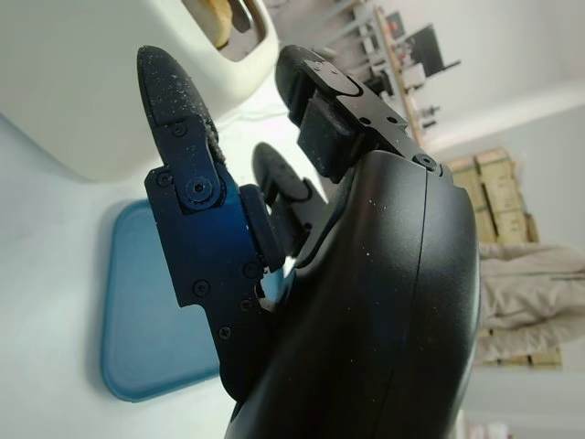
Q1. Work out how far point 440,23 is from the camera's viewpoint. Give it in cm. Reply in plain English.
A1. In this image, the depth of point 440,23 is roughly 307.8 cm.

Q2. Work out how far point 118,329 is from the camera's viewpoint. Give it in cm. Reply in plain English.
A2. In this image, the depth of point 118,329 is roughly 21.9 cm.

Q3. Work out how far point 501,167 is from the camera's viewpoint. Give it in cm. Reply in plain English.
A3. In this image, the depth of point 501,167 is roughly 271.6 cm.

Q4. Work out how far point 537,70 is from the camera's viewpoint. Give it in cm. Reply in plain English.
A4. In this image, the depth of point 537,70 is roughly 266.5 cm.

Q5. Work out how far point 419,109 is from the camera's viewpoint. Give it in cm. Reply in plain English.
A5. In this image, the depth of point 419,109 is roughly 337.8 cm.

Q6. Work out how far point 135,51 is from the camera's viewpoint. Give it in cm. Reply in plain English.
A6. In this image, the depth of point 135,51 is roughly 13.7 cm.

